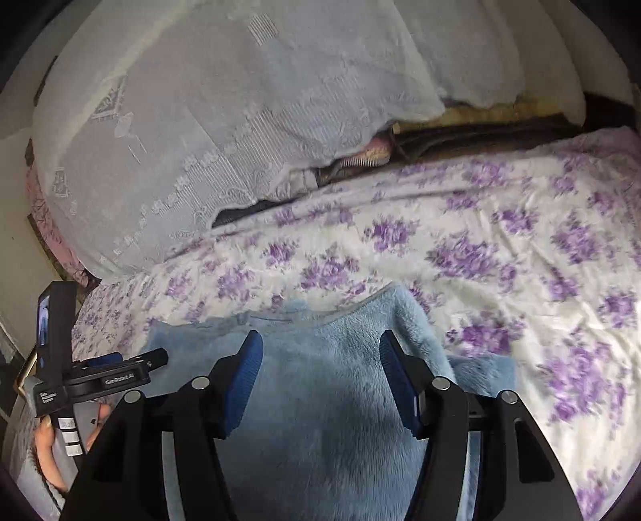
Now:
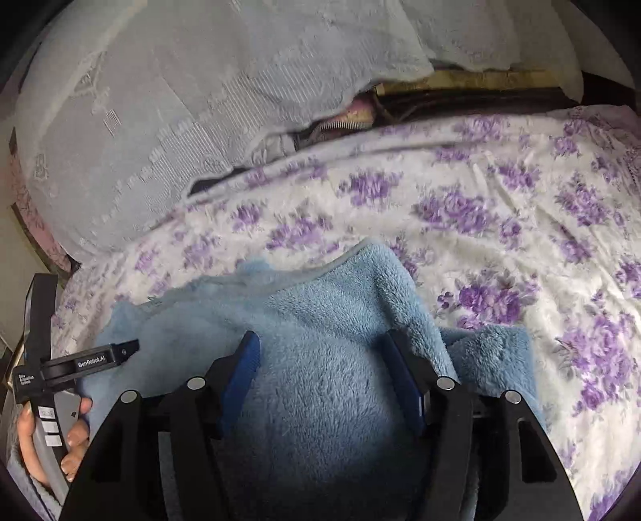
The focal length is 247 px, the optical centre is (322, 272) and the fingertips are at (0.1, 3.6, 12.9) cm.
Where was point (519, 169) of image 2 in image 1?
[520, 213]
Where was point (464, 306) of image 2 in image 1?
[466, 341]
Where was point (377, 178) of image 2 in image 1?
[397, 226]
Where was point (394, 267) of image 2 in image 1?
[412, 302]
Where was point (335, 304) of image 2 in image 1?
[364, 331]
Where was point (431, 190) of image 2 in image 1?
[443, 238]
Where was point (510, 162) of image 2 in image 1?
[513, 206]
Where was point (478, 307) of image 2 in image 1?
[477, 342]
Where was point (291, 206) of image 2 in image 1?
[322, 248]
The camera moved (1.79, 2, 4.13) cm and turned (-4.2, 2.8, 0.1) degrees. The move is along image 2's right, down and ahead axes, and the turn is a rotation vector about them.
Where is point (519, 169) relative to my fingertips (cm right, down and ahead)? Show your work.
In image 1: (520, 213)
Lens distortion: too large to triangulate
Depth ≈ 17.4 cm
Right of the camera ≈ 20.0 cm
Down from the camera ≈ -10.4 cm
Offset = (right, down, depth) − fingertips = (20.0, -10.4, 17.4) − (0.1, 3.6, 12.9) = (19.9, -14.0, 4.5) cm
Between the fingers? no
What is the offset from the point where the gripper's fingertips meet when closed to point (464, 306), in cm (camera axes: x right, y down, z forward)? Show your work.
In image 1: (466, 341)
Lens distortion: too large to triangulate
Depth ≈ 12.7 cm
Right of the camera ≈ 8.3 cm
Down from the camera ≈ 2.0 cm
Offset = (right, down, depth) − fingertips = (8.3, 2.0, 12.7) − (0.1, 3.6, 12.9) = (8.2, -1.6, -0.2) cm
Between the fingers? no
